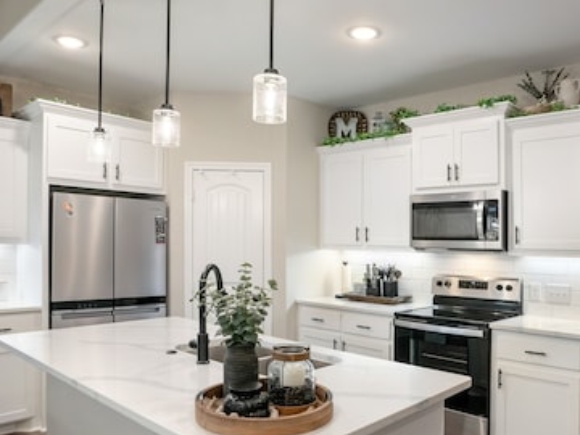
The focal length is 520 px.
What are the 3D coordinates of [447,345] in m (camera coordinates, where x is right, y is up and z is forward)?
(1.06, -0.86, 3.36)

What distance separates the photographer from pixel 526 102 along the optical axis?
373 cm

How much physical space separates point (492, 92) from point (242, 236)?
7.47 feet

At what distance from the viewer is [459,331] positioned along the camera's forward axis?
3.28 meters

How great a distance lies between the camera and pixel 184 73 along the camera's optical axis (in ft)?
13.3

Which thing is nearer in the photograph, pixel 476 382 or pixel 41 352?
pixel 41 352

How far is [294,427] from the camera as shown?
131cm

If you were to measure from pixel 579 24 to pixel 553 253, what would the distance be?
4.46 feet

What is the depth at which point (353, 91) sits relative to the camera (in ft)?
14.3

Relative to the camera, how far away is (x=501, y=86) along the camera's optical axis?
3.85 m

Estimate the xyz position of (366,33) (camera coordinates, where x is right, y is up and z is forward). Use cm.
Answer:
(47, 109, 319)

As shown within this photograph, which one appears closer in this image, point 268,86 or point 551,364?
point 268,86

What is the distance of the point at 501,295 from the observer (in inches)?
145

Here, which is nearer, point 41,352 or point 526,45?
point 41,352

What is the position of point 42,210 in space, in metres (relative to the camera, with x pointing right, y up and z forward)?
(-1.72, 0.04, 3.86)

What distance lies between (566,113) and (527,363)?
1.57 m

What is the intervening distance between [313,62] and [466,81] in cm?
120

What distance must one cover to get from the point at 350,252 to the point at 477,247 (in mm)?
1506

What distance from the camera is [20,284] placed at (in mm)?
4228

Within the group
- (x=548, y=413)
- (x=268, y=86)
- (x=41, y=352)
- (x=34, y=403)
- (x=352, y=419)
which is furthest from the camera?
(x=34, y=403)

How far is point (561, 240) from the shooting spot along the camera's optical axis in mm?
3214

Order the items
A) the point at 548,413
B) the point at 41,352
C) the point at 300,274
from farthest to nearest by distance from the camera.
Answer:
the point at 300,274 → the point at 548,413 → the point at 41,352

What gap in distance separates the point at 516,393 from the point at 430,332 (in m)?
0.67
